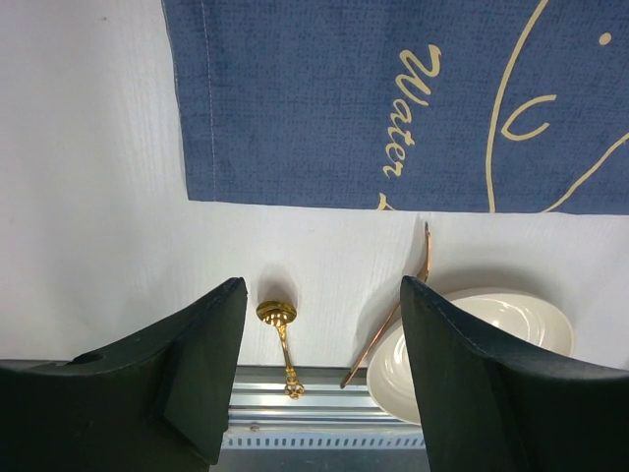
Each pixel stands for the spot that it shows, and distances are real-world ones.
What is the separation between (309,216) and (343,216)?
26 mm

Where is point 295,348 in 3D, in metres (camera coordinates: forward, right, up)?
(0.380, -0.024, -0.111)

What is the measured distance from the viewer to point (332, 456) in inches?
19.33

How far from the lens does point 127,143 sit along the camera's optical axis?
25.4 centimetres

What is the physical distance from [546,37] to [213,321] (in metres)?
0.250

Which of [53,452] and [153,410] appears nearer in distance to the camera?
[53,452]

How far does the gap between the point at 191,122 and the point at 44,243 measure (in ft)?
0.525

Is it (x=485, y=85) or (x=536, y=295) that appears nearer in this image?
(x=485, y=85)

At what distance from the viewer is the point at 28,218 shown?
0.925ft

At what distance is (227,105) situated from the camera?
0.796 feet

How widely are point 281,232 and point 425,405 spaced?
20.5cm

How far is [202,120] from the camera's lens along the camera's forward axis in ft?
0.805

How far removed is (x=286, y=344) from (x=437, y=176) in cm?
21.3

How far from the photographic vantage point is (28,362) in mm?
372

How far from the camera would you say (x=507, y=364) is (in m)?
0.067

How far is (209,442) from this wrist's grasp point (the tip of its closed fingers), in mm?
67

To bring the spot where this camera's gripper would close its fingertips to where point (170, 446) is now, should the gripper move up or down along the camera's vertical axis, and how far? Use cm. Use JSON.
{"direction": "down", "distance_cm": 2.4}

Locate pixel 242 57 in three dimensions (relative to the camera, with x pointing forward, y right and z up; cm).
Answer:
(22.7, -4.6, 10.7)

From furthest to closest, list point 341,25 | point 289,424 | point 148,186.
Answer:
point 289,424
point 148,186
point 341,25

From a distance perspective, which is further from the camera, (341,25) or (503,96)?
(503,96)

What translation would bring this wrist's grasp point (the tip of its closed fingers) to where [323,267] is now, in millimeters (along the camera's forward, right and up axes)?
(174, 3, -7)

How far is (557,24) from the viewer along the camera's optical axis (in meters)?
0.224

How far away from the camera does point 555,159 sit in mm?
274

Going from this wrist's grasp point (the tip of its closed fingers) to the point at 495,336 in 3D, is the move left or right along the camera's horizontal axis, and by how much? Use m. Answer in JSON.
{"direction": "right", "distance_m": 0.039}

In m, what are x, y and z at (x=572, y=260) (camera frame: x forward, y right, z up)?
(0.332, 0.221, -0.020)

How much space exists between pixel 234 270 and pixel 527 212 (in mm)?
238

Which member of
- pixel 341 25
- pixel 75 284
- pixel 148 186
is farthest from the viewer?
pixel 75 284
